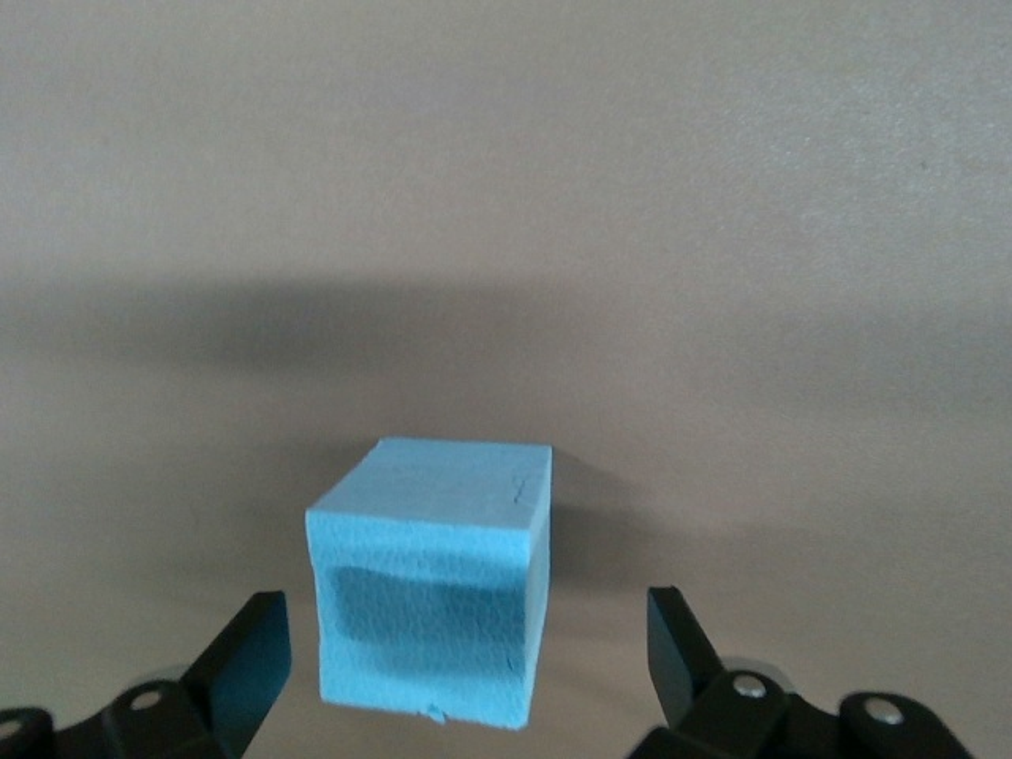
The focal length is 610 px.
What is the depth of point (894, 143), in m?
0.169
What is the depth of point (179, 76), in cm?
19.6
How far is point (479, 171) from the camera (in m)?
0.188
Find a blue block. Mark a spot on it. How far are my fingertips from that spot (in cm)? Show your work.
Where the fingertips would meet: pixel (469, 604), depth ~ 16.4 cm
Blue block: pixel (430, 538), depth ~ 14.4 cm
Ahead = object depth - fingertip depth = 14.4 - 16.4 = -2.0 cm
Right of the fingertips ~ -0.8 cm
Down from the fingertips ~ -2.3 cm
Distance = sqrt(ahead**2 + right**2 + down**2) = sqrt((-2.0)**2 + (-0.8)**2 + (-2.3)**2) = 3.2 cm
